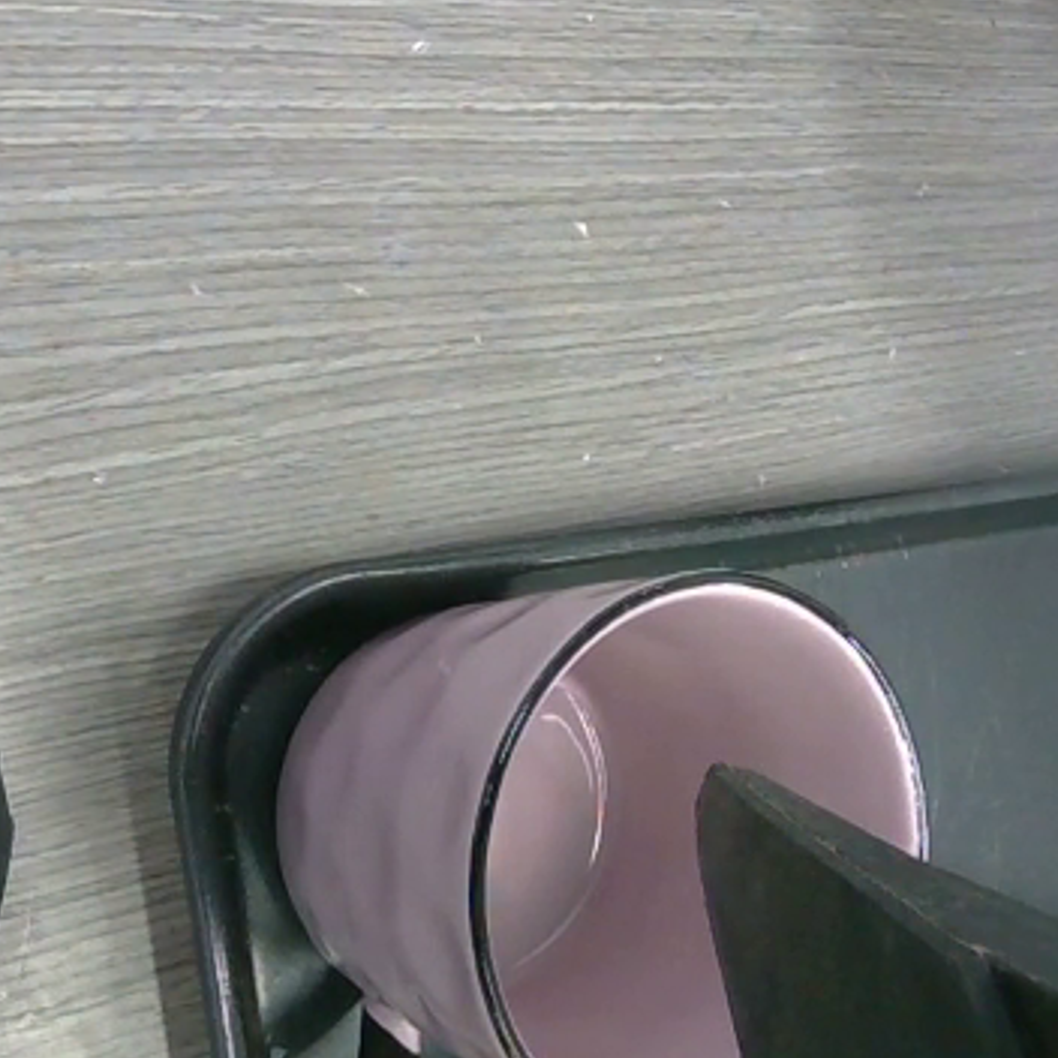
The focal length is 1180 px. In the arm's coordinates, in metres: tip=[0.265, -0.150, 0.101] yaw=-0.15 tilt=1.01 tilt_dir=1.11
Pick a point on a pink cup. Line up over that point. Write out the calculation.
Pink cup: at (422, 770)
Where the gripper would land: (194, 765)
Gap right in the image ~ 0.021 m
Gap up in the image ~ 0.000 m
Image right, in the arm's axes = (cos(yaw), sin(yaw)) = (cos(-0.15), sin(-0.15)) = (0.989, -0.149)
Image up, in the arm's axes = (-sin(yaw), cos(yaw)) = (0.149, 0.989)
Move = gap right * image right + gap up * image up = 0.021 * (0.989, -0.149) + 0.000 * (0.149, 0.989) = (0.021, -0.003) m
Goal = tip + move = (0.265, -0.150) + (0.021, -0.003) = (0.286, -0.153) m
Length of the move = sqrt(0.021**2 + (-0.003)**2) = 0.021 m
Already lined up (within 0.02 m)? 0.021 >= 0.02, so no
